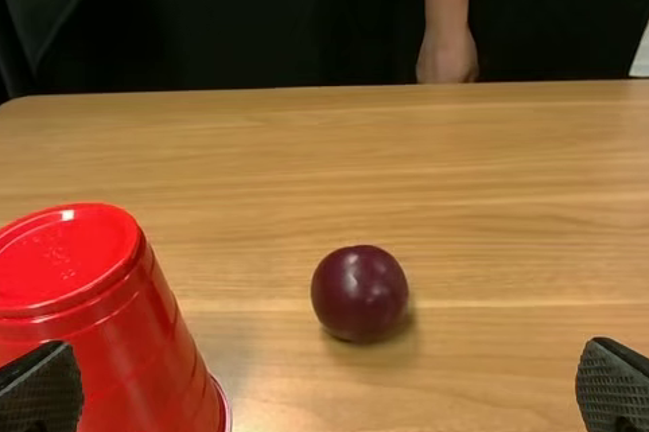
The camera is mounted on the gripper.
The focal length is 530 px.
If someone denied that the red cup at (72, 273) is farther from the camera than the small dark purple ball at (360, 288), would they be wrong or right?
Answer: right
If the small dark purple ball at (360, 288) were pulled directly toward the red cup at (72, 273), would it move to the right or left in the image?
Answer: left
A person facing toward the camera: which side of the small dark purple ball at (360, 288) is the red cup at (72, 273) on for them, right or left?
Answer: right
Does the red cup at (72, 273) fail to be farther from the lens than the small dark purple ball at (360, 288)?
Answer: yes
